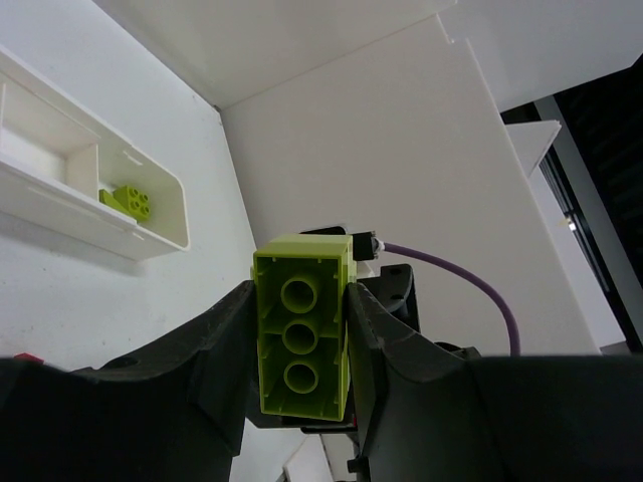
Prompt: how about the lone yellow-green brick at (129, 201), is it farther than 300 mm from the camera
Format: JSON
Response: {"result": true}

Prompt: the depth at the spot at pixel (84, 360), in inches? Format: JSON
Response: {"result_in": 12.9}

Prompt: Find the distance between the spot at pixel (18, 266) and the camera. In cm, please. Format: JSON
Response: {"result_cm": 30.1}

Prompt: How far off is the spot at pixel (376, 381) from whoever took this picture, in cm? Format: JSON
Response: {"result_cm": 7.5}

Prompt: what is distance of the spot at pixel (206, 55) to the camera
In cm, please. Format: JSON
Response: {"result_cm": 72.3}

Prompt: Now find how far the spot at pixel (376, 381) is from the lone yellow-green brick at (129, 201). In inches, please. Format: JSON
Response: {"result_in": 16.4}

